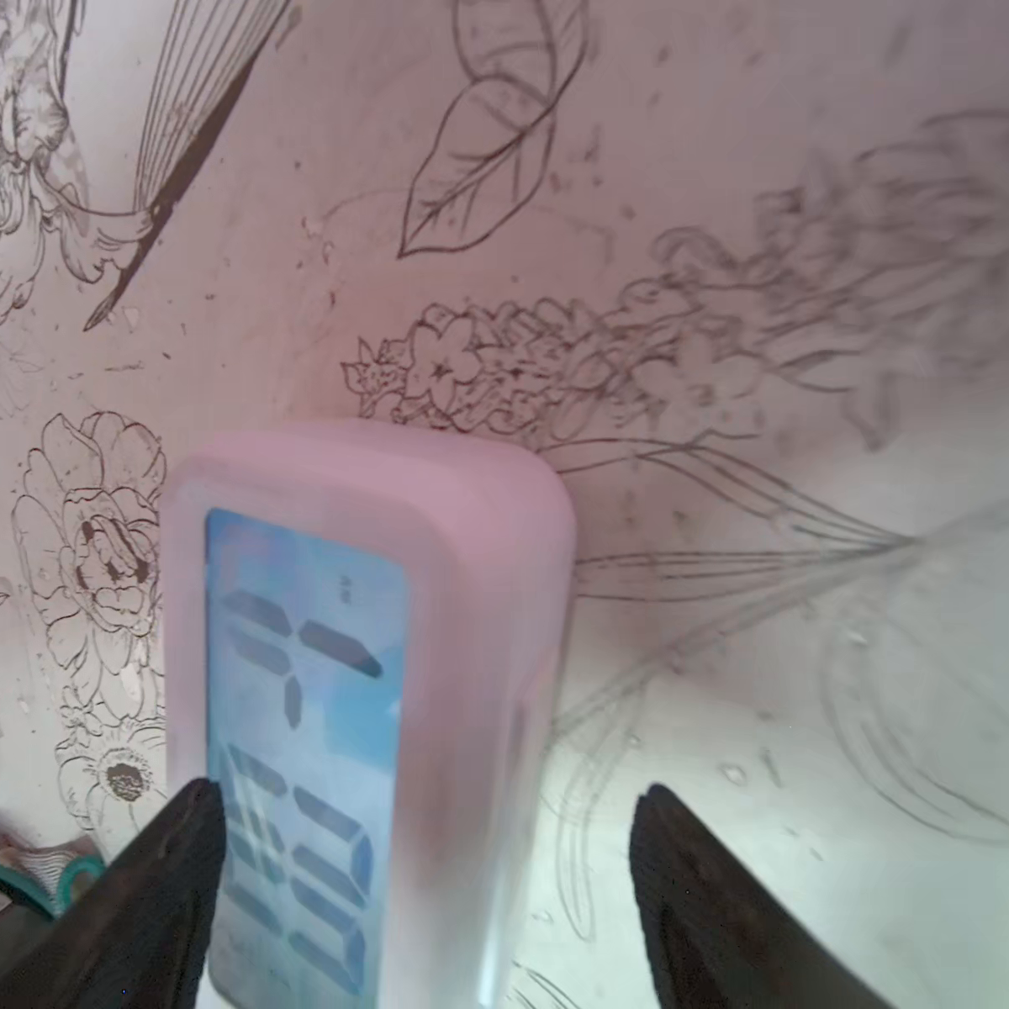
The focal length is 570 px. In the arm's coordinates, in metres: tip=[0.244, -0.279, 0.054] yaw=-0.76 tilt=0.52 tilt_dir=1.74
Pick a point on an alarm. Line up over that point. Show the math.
Alarm: at (398, 870)
Going straight down, the gripper lands at: (429, 815)
Error right in the image ≈ -0.004 m
Error up in the image ≈ -0.008 m
Image right, in the arm's axes = (cos(yaw), sin(yaw)) = (cos(-0.76), sin(-0.76)) = (0.725, -0.689)
Image up, in the arm's axes = (-sin(yaw), cos(yaw)) = (0.689, 0.725)
Move = error right × image right + error up × image up = -0.004 × (0.725, -0.689) + (-0.008) × (0.689, 0.725) = (-0.008, -0.003) m
New position = tip + move = (0.244, -0.279) + (-0.008, -0.003) = (0.236, -0.282) m
Length of the move = √((-0.008)² + (-0.003)²) = 0.009 m
Lined up before moving (within 0.02 m)? 0.009 < 0.02, so yes
